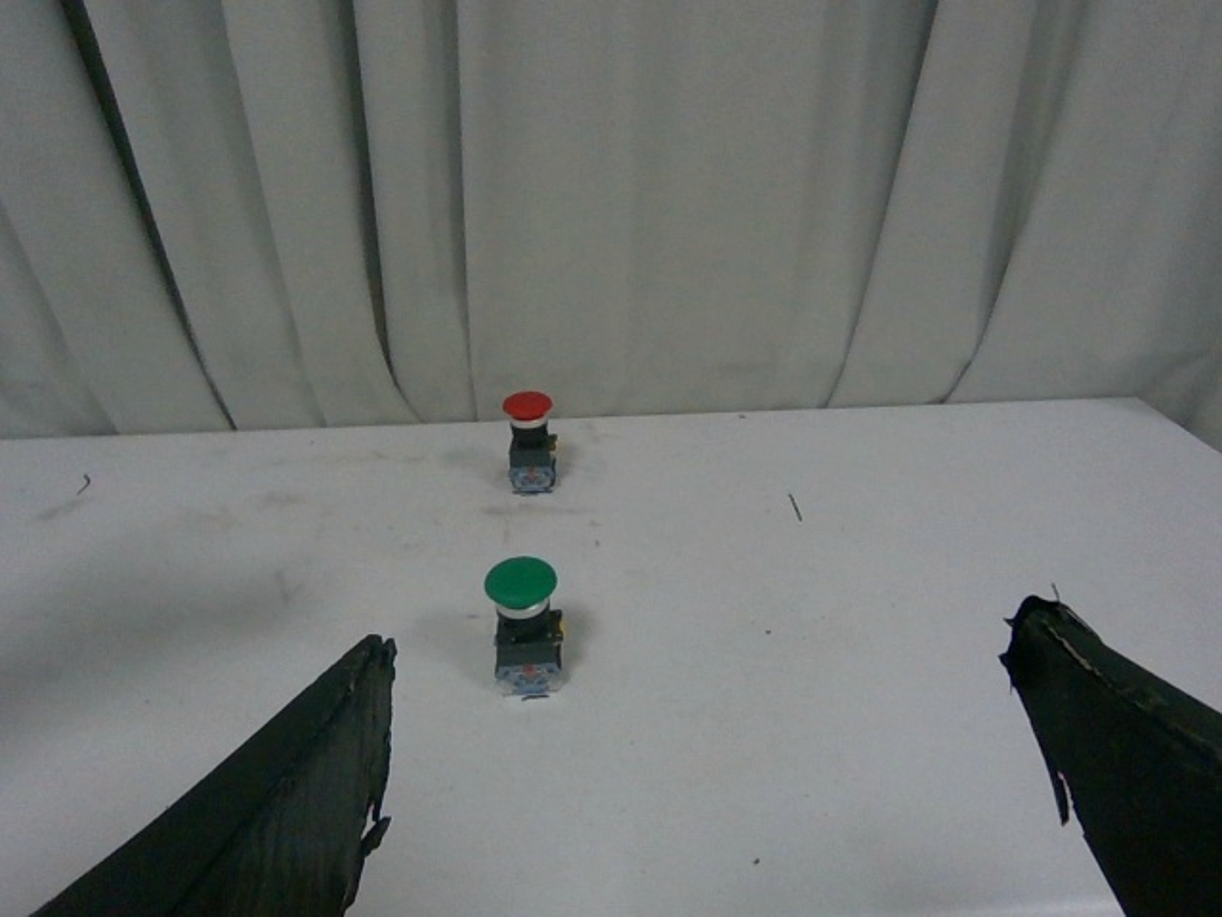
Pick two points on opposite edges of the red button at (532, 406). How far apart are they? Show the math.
Actual size ≈ 3.9 cm
Endpoints: (503, 406), (552, 406)
Size in the image = 552 - 503 = 49 px
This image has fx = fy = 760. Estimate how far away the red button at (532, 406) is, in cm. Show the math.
Depth = focal length · actual size / size in the image = 760 · 3.9 / 49 = 60.5 cm
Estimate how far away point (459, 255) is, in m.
0.617
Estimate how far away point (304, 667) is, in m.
0.458
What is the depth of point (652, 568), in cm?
53.3
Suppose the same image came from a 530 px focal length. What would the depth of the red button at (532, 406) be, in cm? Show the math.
Depth = focal length · actual size / size in the image = 530 · 3.9 / 49 = 42.2 cm
